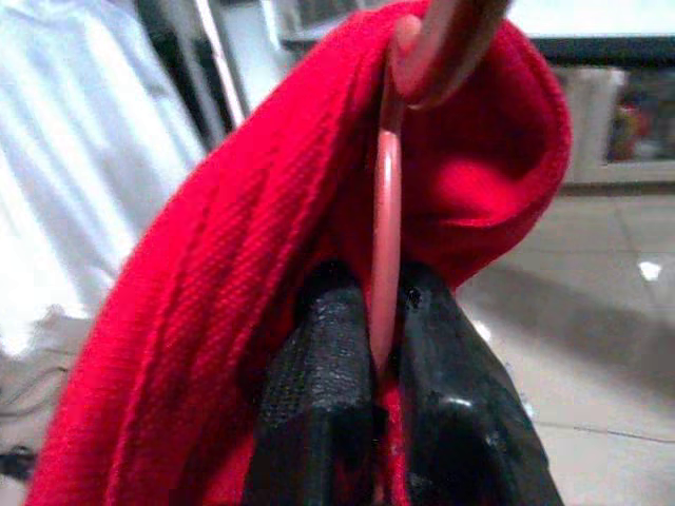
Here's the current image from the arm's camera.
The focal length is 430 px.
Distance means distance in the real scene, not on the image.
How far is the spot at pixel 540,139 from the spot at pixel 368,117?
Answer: approximately 3.2 centimetres
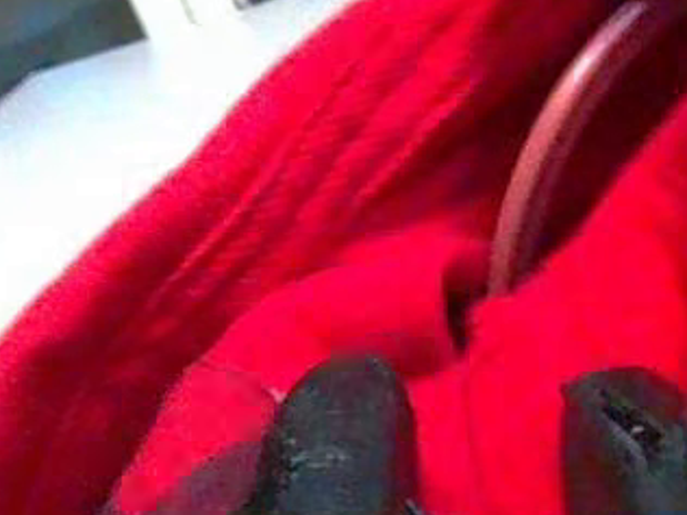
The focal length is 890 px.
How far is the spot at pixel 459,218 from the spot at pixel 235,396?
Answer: approximately 3.7 centimetres
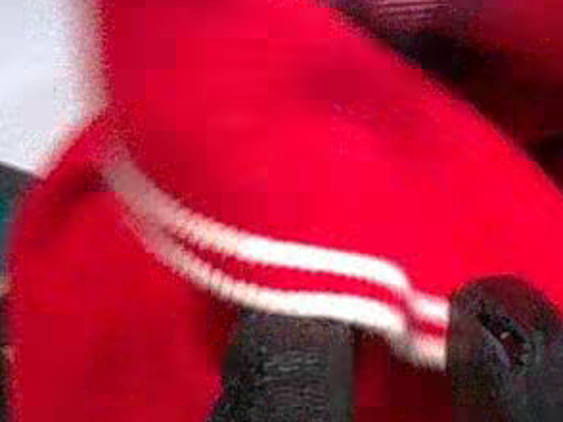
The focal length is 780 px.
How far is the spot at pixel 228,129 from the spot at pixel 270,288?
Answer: approximately 2.0 centimetres
